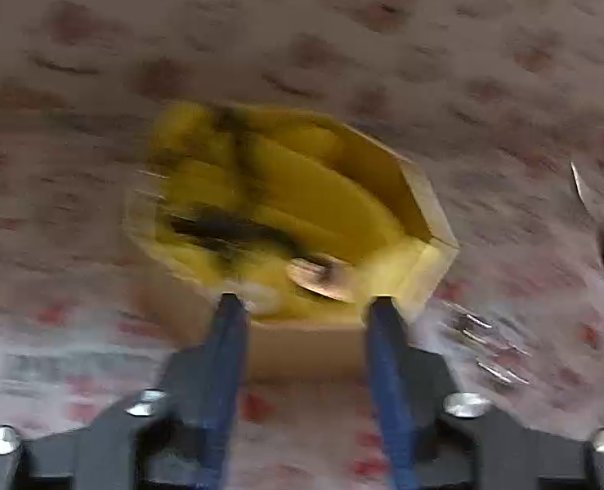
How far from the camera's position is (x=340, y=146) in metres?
0.239

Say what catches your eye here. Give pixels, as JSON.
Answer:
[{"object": "coppery ring", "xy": [324, 280]}]

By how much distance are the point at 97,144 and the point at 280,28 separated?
0.117 m

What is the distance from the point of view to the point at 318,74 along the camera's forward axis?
0.281m

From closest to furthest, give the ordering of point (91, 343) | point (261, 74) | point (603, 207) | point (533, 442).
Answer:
point (533, 442), point (91, 343), point (261, 74), point (603, 207)

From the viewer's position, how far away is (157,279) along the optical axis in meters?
0.173

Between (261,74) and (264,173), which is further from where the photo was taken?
(261,74)

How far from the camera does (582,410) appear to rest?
0.199 meters

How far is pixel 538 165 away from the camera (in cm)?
32.3

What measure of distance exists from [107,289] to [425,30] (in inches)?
8.85

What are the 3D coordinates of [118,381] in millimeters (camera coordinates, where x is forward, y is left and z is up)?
(166, 64, -50)

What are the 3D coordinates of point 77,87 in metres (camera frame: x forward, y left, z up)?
(0.246, 0.124, 0.083)

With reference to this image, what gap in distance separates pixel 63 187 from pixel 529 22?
0.297 meters

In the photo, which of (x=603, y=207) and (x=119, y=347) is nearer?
(x=119, y=347)

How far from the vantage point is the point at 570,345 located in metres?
0.225

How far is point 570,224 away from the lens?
290 millimetres

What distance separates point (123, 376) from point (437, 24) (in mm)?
251

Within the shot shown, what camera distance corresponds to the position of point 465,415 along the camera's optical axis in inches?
3.03
